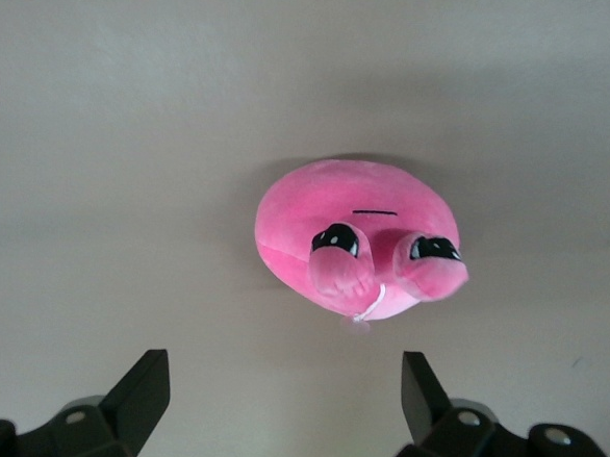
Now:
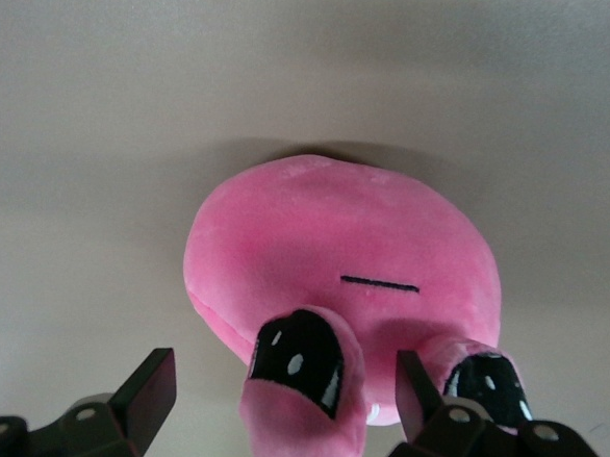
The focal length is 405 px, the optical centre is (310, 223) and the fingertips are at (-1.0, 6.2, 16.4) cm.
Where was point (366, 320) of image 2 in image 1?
[369, 230]
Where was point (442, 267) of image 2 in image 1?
[409, 202]
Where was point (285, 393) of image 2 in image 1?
[331, 248]
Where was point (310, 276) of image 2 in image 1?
[336, 213]
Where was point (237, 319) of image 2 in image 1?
[296, 248]
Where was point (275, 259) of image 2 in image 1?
[315, 208]
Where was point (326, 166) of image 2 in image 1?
[336, 161]
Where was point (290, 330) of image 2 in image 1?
[329, 230]
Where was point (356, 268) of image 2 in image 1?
[360, 205]
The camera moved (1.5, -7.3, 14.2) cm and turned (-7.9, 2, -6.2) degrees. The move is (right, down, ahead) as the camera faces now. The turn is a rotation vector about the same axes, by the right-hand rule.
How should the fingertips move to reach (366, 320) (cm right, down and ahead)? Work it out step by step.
Match in image 1: (369, 230)
Lens distortion: small
With the camera's turn undone = (369, 230) rotated by (7.9, -2, 6.2) degrees = (357, 180)
Shift in y = 180 − 320 = -140 px
Pixels from centre = 180 − 223 = -43 px
Depth = (focal length × move down − pixels from centre × move ahead) / shift = (405 × (-7.3) − (-43) × 14.2) / (-140) = (-2956.5 − (-610.6)) / (-140) = -2345.9 / (-140) = 16.8 cm
Right of the camera = (x − centre x) × depth / focal length = (366 − 310) × 16.8 / 405 = 2.3 cm
Down from the camera = (y − centre y) × depth / focal length = (320 − 223) × 16.8 / 405 = 4.0 cm
From the fingertips = (right, down, depth) − fingertips = (2.3, 4.0, 16.8) − (-1.0, 6.2, 16.4) = (3.3, -2.2, 0.4) cm
If I closed now, would that point be between the fingertips? no
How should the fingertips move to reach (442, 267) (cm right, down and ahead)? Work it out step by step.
Match in image 1: (409, 202)
Lens distortion: small
With the camera's turn undone = (409, 202) rotated by (7.9, -2, 6.2) degrees = (400, 156)
Shift in y = 156 − 267 = -111 px
Pixels from centre = 156 − 223 = -67 px
Depth = (focal length × move down − pixels from centre × move ahead) / shift = (405 × (-7.3) − (-67) × 14.2) / (-111) = (-2956.5 − (-951.4)) / (-111) = -2005.1 / (-111) = 18.1 cm
Right of the camera = (x − centre x) × depth / focal length = (442 − 310) × 18.1 / 405 = 5.9 cm
Down from the camera = (y − centre y) × depth / focal length = (267 − 223) × 18.1 / 405 = 2.0 cm
From the fingertips = (right, down, depth) − fingertips = (5.9, 2.0, 18.1) − (-1.0, 6.2, 16.4) = (6.9, -4.2, 1.7) cm
If I closed now, would that point be between the fingertips? no
